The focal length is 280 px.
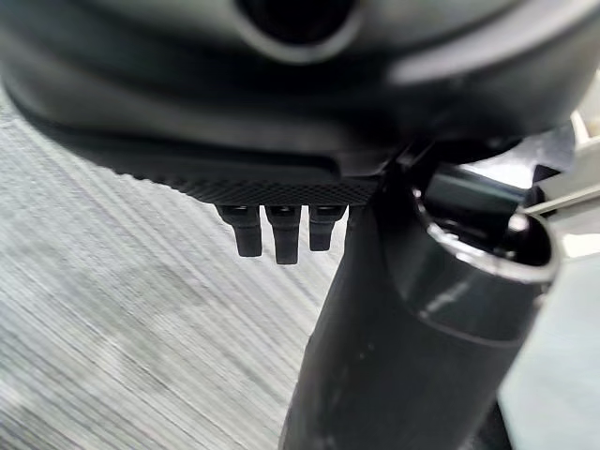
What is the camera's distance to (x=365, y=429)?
63mm

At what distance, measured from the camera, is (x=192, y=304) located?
36.9 cm

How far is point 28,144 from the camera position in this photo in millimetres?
308

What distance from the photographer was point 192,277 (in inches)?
14.84

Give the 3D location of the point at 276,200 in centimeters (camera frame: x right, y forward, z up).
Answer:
(-1.2, 9.2, 1.2)

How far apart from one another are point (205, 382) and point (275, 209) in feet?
1.07

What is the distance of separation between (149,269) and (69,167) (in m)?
0.14

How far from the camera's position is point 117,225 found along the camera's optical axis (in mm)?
342

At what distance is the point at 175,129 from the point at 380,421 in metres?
0.07

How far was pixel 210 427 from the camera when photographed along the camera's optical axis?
347mm

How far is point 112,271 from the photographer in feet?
1.07

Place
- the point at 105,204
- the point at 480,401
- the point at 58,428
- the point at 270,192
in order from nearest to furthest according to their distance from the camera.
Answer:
the point at 480,401 < the point at 270,192 < the point at 58,428 < the point at 105,204

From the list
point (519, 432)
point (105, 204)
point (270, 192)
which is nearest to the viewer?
point (270, 192)

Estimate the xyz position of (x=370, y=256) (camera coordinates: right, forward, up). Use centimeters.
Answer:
(1.3, 6.5, -0.4)

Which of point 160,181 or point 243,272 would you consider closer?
point 160,181

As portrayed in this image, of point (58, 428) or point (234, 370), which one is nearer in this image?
point (58, 428)

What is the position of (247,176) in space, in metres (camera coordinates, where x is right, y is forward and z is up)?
(-0.016, 0.069, 0.015)

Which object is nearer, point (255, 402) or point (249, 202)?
point (249, 202)

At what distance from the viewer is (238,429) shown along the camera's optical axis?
366mm

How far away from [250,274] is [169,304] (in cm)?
11.5

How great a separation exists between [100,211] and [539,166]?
0.40 meters

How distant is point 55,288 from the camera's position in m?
0.29

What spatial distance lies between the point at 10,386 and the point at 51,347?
0.04 meters
